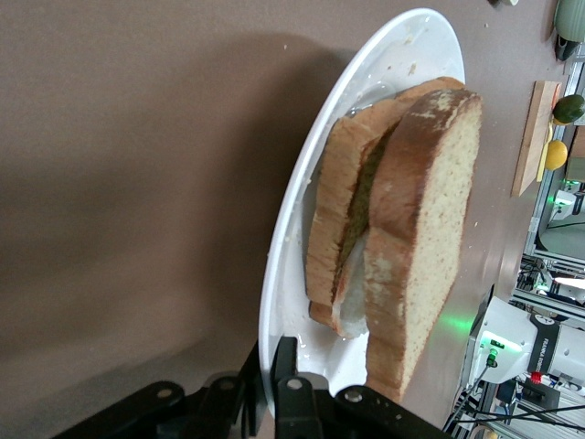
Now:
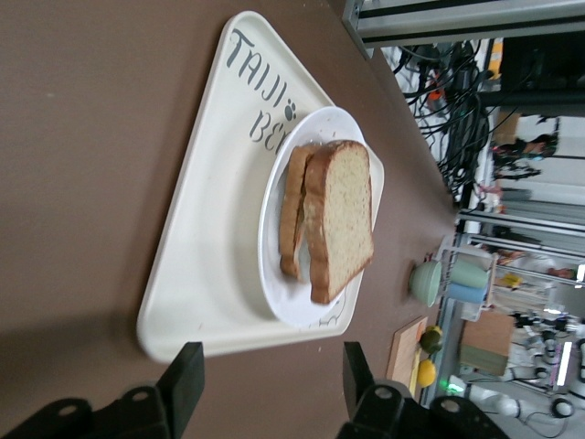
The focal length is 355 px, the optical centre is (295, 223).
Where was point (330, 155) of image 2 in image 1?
moved
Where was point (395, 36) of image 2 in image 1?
out of view
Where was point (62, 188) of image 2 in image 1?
out of view
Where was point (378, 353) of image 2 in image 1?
[523, 99]
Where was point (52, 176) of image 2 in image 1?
out of view
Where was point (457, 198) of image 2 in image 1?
out of view
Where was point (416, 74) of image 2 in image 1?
out of view
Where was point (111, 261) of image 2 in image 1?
out of view
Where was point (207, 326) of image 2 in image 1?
out of view
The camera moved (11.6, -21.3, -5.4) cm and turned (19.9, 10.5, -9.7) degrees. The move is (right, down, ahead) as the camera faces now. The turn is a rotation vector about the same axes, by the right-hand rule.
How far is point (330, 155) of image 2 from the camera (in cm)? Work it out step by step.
Same point in image 1: it moved, so can't triangulate
Depth by eye ≈ 31.3 cm
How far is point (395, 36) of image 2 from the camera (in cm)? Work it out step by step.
Same point in image 1: out of view, so can't triangulate
Depth by eye ≈ 42.1 cm
